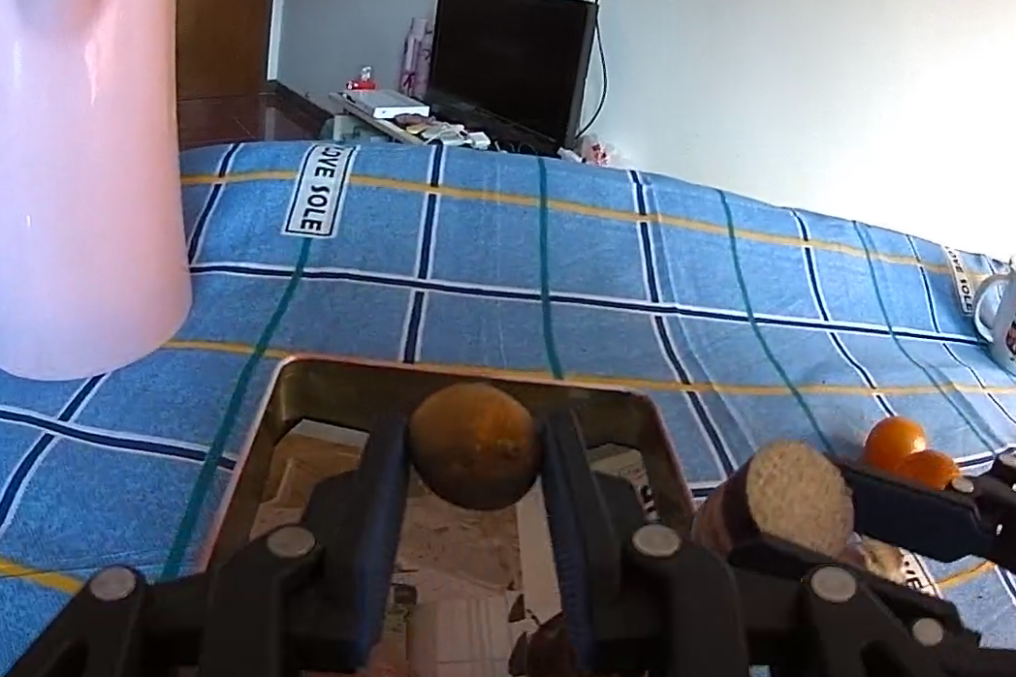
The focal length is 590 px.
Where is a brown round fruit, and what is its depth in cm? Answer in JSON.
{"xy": [474, 458], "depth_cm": 10.9}
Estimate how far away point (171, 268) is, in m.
0.290
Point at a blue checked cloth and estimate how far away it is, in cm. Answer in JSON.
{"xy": [587, 277], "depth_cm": 39.1}
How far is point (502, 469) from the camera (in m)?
0.109
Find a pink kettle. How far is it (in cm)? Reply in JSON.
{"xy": [65, 151], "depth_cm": 20.6}
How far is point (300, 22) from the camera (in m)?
3.668
